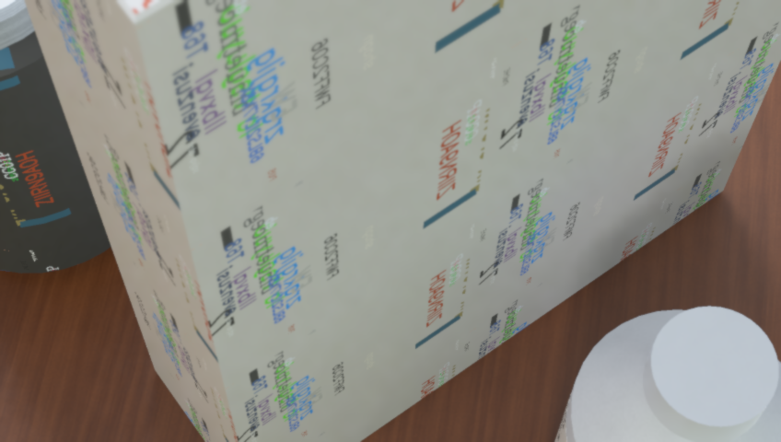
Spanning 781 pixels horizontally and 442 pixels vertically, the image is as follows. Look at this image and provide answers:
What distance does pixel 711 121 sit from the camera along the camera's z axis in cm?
46.5

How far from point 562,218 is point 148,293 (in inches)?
4.62

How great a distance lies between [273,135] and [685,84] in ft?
0.533

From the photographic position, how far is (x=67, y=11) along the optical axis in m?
0.282

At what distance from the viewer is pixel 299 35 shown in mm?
273

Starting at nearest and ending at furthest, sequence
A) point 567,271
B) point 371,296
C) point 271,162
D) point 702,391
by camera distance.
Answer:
point 271,162 < point 702,391 < point 371,296 < point 567,271

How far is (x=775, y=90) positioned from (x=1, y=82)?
10.68 inches

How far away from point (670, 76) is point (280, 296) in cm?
12.1

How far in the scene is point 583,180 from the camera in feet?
1.420

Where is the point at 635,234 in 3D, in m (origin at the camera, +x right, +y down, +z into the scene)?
(0.078, 0.004, 0.510)

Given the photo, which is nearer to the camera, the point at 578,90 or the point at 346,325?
the point at 578,90

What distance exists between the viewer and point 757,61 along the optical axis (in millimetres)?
447

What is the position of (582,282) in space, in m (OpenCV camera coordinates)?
(0.061, 0.020, 0.515)

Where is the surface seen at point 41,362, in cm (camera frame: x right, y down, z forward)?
(-11.0, 4.5, 50.8)

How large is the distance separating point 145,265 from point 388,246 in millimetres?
59

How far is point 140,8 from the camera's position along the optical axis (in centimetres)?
23.9

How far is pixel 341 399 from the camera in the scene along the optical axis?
451mm

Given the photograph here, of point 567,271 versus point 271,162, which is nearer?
point 271,162

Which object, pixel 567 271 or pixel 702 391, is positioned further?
pixel 567 271

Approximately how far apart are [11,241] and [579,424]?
190 mm

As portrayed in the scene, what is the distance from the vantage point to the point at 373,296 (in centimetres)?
40.0

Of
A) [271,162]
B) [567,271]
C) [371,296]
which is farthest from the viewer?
[567,271]

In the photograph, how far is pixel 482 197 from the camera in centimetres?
39.4
